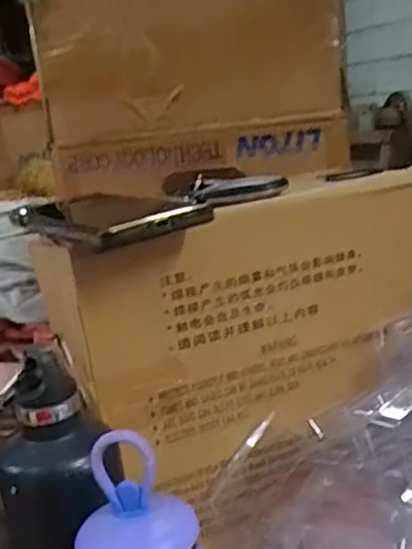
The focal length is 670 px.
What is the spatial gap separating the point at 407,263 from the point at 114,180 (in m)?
0.351

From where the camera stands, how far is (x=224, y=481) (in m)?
0.491

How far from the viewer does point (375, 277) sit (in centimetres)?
51.3

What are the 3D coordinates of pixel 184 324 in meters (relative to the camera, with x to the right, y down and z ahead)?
(-0.015, 0.035, 0.459)

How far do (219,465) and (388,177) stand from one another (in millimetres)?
255

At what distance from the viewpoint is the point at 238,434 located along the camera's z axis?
49.1 cm

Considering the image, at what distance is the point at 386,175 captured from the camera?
0.519 m

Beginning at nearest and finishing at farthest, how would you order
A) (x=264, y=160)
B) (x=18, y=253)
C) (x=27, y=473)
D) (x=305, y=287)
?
(x=27, y=473)
(x=305, y=287)
(x=18, y=253)
(x=264, y=160)

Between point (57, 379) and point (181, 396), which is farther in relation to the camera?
point (181, 396)

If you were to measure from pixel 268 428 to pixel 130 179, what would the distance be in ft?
1.161

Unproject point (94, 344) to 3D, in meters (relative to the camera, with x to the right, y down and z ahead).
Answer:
(-0.074, 0.046, 0.445)

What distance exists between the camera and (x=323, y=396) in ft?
1.679

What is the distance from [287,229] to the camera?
47.0cm

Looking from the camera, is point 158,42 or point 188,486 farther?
point 158,42

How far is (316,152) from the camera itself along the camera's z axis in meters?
0.711

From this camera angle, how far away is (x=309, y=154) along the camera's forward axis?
712mm

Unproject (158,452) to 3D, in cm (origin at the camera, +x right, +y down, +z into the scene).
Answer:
(-3.4, 12.5, 46.7)

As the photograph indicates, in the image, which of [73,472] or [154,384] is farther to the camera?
[154,384]

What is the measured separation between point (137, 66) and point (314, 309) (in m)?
0.426

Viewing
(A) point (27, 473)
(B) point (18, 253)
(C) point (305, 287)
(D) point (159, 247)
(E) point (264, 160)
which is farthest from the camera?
(E) point (264, 160)

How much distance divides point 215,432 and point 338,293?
13.9 centimetres

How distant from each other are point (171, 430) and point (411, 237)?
0.235 meters

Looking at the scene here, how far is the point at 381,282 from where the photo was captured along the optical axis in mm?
516
